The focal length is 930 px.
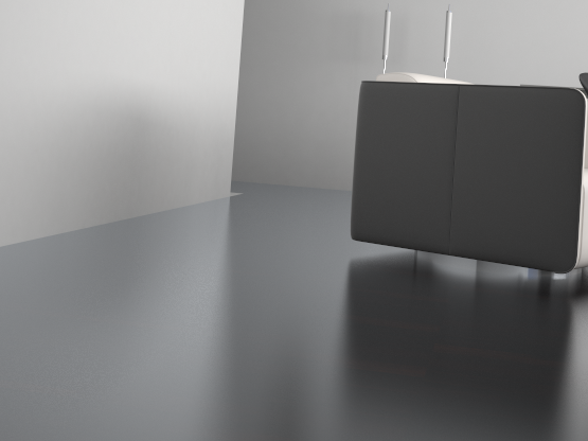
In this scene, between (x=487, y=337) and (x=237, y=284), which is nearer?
(x=487, y=337)

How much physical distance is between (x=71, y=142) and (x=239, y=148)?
3651mm

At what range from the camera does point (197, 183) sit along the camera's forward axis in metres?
5.13

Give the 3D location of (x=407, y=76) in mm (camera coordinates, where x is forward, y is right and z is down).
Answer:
(3500, 430, -542)

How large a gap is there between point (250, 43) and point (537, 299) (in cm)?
464

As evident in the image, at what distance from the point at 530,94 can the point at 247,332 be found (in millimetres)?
1492

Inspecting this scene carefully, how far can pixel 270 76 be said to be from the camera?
7089 mm

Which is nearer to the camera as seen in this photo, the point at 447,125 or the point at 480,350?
the point at 480,350

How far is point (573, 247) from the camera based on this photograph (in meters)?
3.09

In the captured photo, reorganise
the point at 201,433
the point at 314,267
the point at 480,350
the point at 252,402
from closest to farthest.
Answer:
the point at 201,433
the point at 252,402
the point at 480,350
the point at 314,267

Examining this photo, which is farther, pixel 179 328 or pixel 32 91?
pixel 32 91

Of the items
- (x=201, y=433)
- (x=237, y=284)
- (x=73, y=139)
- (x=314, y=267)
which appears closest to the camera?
(x=201, y=433)

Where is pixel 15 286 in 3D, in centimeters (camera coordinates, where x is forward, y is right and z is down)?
(250, -73, 17)

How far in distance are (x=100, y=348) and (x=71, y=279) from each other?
2.51ft

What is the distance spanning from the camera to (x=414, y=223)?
3.44 metres

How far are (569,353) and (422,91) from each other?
1433 mm

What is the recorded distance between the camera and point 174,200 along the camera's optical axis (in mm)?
4792

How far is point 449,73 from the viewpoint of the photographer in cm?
679

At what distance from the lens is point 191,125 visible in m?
4.92

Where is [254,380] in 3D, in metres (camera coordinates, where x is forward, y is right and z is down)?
(1.79, -0.07, 0.29)

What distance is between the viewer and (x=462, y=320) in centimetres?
248

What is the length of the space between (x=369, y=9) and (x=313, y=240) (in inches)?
135

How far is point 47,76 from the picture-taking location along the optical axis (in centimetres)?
332
